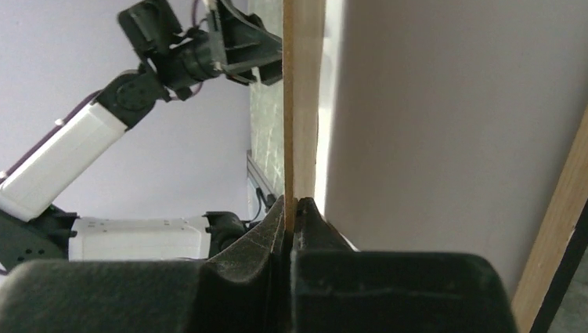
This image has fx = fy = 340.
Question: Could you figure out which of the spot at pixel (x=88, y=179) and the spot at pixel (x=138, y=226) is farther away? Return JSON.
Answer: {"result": "spot at pixel (x=88, y=179)"}

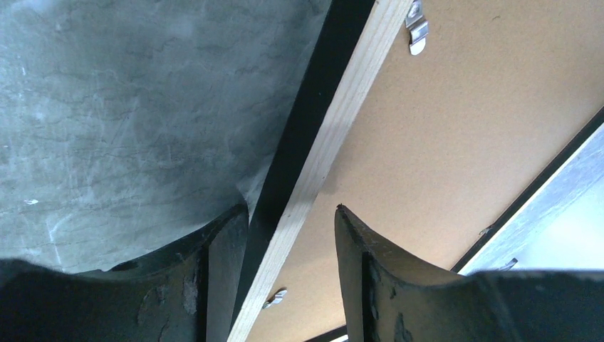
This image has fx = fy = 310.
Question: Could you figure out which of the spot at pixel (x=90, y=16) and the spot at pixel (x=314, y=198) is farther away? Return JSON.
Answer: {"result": "spot at pixel (x=314, y=198)"}

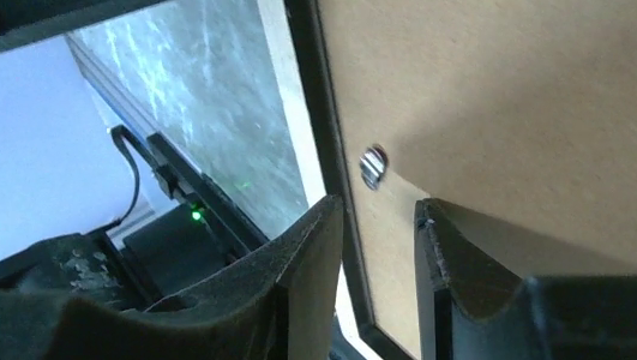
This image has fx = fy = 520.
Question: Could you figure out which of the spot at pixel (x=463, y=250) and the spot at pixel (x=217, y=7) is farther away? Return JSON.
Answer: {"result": "spot at pixel (x=217, y=7)"}

